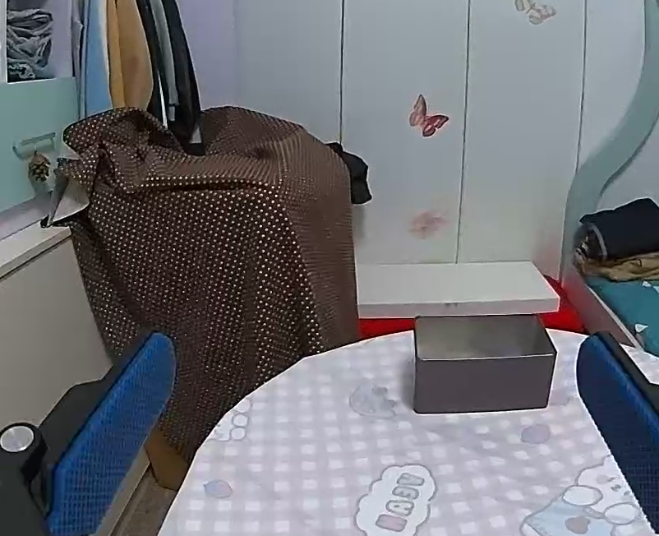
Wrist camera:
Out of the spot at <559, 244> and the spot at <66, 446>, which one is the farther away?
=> The more distant is the spot at <559, 244>.
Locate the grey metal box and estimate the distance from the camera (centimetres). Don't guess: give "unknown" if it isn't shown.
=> <483, 365>, 47.5 cm
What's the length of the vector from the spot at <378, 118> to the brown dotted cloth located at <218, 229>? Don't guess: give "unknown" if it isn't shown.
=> Around 83.3 cm, point to point.
